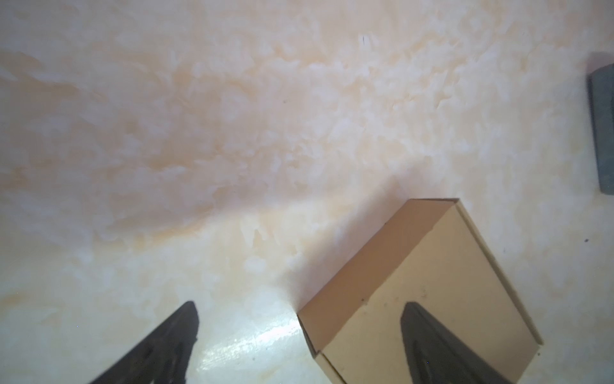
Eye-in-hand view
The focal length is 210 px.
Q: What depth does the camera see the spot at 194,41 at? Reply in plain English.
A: The range from the camera to the spot at 194,41 is 16.9 centimeters.
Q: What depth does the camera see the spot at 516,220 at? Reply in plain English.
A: The range from the camera to the spot at 516,220 is 25.5 centimeters.
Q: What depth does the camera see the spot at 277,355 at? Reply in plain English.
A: The range from the camera to the spot at 277,355 is 18.1 centimeters.
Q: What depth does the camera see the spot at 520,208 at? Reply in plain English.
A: The range from the camera to the spot at 520,208 is 25.7 centimeters.
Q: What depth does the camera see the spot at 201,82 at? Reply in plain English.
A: The range from the camera to the spot at 201,82 is 17.0 centimeters.
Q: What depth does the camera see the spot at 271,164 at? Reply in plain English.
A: The range from the camera to the spot at 271,164 is 18.3 centimeters.
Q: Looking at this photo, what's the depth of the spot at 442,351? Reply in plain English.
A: The depth of the spot at 442,351 is 6.8 centimeters.
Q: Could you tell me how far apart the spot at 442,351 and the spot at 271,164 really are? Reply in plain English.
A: Straight-line distance, the spot at 442,351 to the spot at 271,164: 15.0 centimeters.
